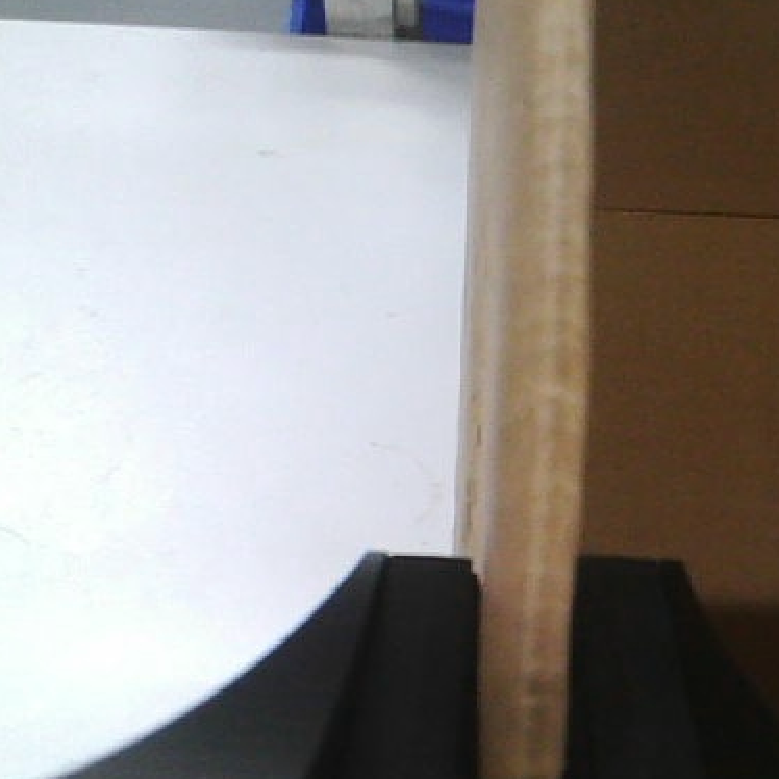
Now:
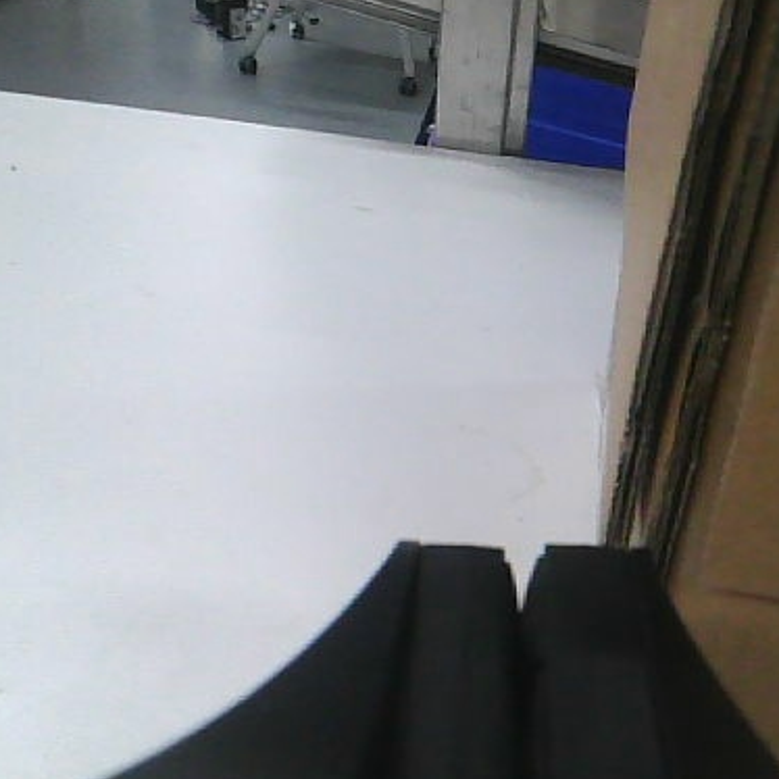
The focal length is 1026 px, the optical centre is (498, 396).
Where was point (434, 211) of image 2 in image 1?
[339, 150]
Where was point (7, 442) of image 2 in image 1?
[12, 527]
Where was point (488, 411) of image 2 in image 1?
[403, 431]
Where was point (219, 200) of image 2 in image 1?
[131, 163]
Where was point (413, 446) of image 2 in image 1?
[343, 483]
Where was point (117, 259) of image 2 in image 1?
[52, 270]
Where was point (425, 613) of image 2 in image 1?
on the gripper
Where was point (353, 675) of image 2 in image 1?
on the gripper
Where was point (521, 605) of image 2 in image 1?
on the gripper
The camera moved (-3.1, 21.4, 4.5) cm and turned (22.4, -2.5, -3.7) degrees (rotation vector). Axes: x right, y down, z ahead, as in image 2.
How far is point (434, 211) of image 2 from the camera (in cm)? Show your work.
Same point in image 1: (339, 150)
Lens distortion: small
Corrected for the turn = (339, 150) rotated by (-22.4, 2.5, 3.7) degrees = (390, 549)
Shift in y = 549 - 211 = 338 px
Pixels from centre = 549 - 396 = 153 px
Depth = (focal length * move down - pixels from centre * move ahead) / shift = (1026 * 21.4 - 153 * 4.5) / 338 = (21956.4 - 688.5) / 338 = 21267.9 / 338 = 62.9 cm
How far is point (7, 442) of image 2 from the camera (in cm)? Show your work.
Same point in image 1: (12, 527)
Lens distortion: small
Corrected for the turn = (12, 527) rotated by (-22.4, 2.5, 3.7) degrees = (-16, 936)
Shift in y = 936 - 442 = 494 px
Pixels from centre = 936 - 396 = 540 px
Depth = (focal length * move down - pixels from centre * move ahead) / shift = (1026 * 21.4 - 540 * 4.5) / 494 = (21956.4 - 2430) / 494 = 19526.4 / 494 = 39.5 cm
